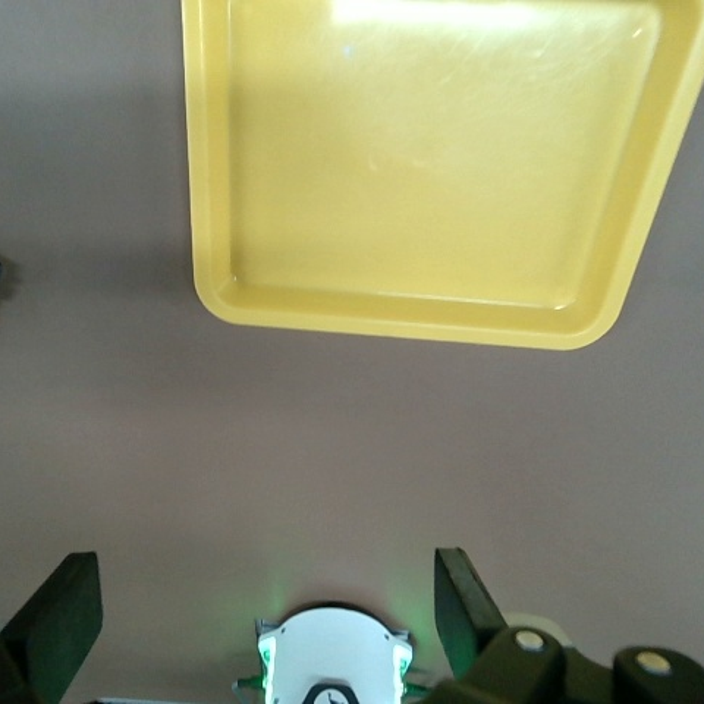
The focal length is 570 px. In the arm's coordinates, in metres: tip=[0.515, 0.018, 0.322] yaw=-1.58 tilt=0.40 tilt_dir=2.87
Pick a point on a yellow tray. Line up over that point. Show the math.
Yellow tray: pixel (434, 169)
Where the gripper would land: (330, 230)
Offset right in the image ≈ 0.078 m
Offset up in the image ≈ 0.048 m
Image right, in the arm's axes = (cos(yaw), sin(yaw)) = (cos(-1.58), sin(-1.58)) = (-0.009, -1.000)
Image up, in the arm's axes = (-sin(yaw), cos(yaw)) = (1.000, -0.009)
Move = offset right × image right + offset up × image up = 0.078 × (-0.009, -1.000) + 0.048 × (1.000, -0.009) = (0.047, -0.078) m
Goal = tip + move = (0.515, 0.018) + (0.047, -0.078) = (0.562, -0.060) m
Distance to move = √(0.047² + (-0.078)²) = 0.091 m
Lined up before moving (within 0.02 m)? 0.091 ≥ 0.02, so no
